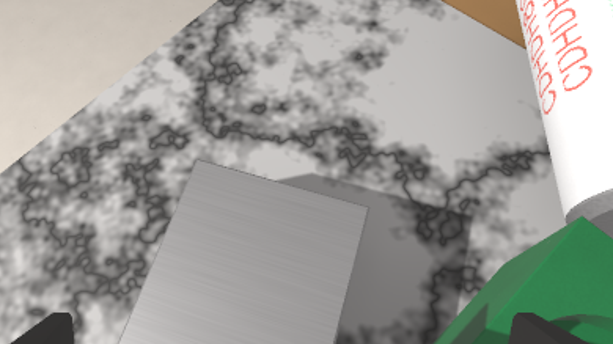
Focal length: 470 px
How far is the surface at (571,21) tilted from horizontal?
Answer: 62 deg.
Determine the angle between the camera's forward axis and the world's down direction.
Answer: 26 deg.
